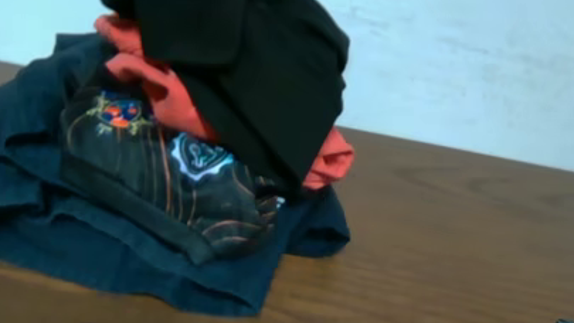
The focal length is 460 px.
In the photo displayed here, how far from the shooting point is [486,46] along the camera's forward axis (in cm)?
56.3

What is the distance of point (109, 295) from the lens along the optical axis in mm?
312

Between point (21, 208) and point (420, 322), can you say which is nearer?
point (21, 208)

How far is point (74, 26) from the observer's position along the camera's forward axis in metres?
0.57

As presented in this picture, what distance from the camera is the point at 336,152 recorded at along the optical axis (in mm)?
372

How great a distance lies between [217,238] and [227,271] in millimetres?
23

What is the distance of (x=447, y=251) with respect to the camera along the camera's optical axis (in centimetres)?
42.1

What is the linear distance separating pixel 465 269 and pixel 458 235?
53mm

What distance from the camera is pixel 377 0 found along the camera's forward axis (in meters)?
0.54

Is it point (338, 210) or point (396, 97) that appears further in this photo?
point (396, 97)

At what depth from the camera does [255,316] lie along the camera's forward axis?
31.6 cm

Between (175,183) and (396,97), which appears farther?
(396,97)

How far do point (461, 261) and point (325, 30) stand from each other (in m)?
0.24

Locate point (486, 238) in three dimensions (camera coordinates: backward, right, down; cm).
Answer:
(-45.2, 20.5, 7.9)

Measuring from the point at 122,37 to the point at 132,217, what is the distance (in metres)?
0.14

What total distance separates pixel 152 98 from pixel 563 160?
0.58 m

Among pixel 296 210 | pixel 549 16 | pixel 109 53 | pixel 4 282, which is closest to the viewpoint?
pixel 4 282

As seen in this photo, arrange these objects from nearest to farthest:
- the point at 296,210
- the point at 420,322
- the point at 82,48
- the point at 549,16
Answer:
the point at 420,322, the point at 296,210, the point at 82,48, the point at 549,16

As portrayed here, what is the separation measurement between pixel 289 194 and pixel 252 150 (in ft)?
0.20

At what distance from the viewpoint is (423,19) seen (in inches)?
21.66

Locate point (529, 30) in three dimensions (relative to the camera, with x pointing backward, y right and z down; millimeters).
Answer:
(-552, 301, -163)

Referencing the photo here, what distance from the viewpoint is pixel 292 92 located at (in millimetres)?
329

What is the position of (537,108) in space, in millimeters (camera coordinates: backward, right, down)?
(-601, 342, -73)
